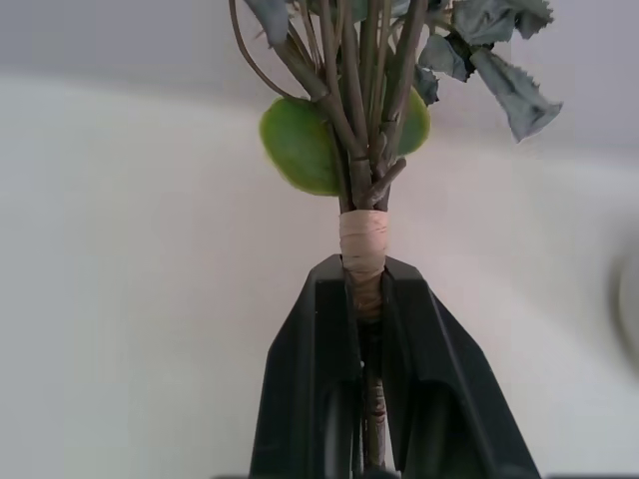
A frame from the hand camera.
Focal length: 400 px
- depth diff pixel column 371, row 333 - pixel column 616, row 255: -12.7 cm
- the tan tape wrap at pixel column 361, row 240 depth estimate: 8.5 cm
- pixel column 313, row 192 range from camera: 9.2 cm
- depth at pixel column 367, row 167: 8.7 cm
